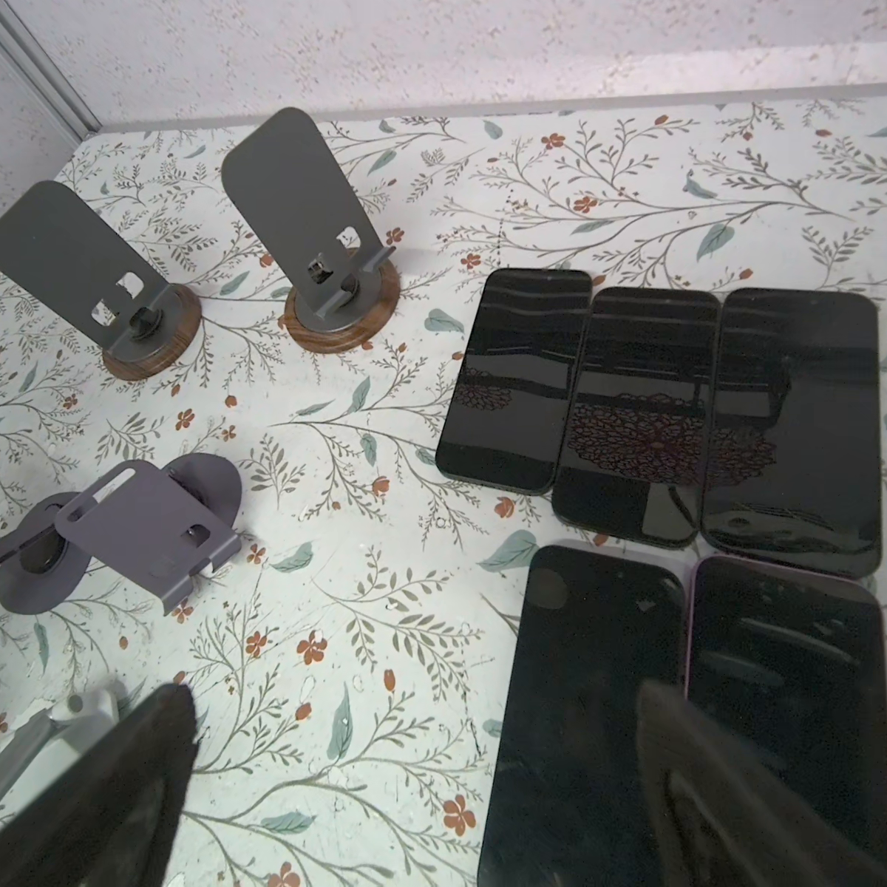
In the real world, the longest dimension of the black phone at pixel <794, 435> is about 14 cm.
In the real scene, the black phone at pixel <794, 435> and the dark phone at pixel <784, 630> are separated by 9 cm, point to point.
